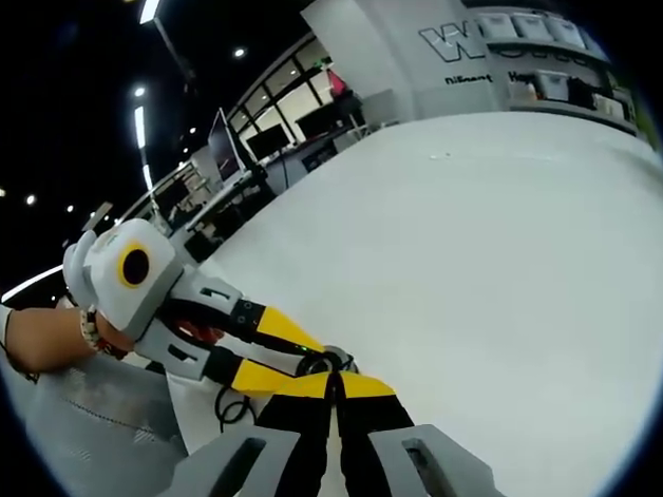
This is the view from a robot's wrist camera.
extra depth of the spot at x=242, y=203 over the spot at x=432, y=330 (cm): 217.2
the spot at x=264, y=92 compared to the spot at x=430, y=117, nearer: spot at x=430, y=117
distance from the spot at x=390, y=174 to the spot at x=172, y=329 (cm): 41.3
the spot at x=242, y=203 → the spot at x=432, y=330 length (cm): 248.3
the spot at x=172, y=329 distance from viewpoint (cm): 11.9
